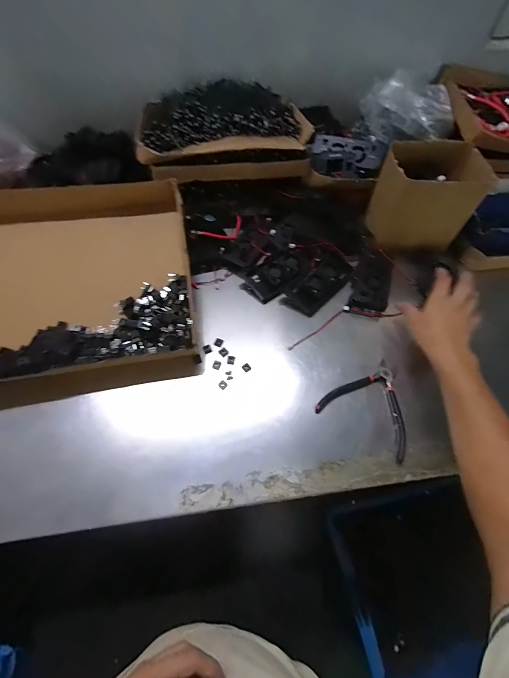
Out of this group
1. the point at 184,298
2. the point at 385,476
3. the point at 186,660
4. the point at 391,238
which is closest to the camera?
the point at 186,660

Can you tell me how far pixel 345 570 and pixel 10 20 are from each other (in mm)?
1445

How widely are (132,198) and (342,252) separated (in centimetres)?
40.2

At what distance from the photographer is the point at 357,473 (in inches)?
15.51

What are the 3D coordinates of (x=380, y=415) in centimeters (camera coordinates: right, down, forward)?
(18.5, 11.2, 43.1)

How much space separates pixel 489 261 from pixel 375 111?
0.382m

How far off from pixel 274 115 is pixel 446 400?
56.7 cm

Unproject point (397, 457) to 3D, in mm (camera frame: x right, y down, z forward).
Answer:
(194, 161, 401)

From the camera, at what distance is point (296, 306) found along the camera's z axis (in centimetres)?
53.9

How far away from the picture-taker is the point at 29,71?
28.11 inches

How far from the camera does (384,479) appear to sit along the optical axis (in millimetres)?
392

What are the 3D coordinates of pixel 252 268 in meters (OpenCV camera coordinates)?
(-0.003, -0.135, 0.564)

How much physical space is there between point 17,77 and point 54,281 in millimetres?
515

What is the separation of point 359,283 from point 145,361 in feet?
1.317

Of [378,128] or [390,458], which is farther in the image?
[378,128]

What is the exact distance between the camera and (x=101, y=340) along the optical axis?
0.474 meters

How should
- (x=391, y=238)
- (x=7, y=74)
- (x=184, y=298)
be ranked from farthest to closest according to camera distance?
(x=7, y=74), (x=391, y=238), (x=184, y=298)

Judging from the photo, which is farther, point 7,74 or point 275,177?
point 7,74

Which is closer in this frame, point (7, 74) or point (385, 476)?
point (385, 476)

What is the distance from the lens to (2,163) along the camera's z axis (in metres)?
0.608

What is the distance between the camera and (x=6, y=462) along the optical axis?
42.3 centimetres

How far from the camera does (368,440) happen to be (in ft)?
1.373

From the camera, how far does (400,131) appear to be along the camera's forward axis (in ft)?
2.018
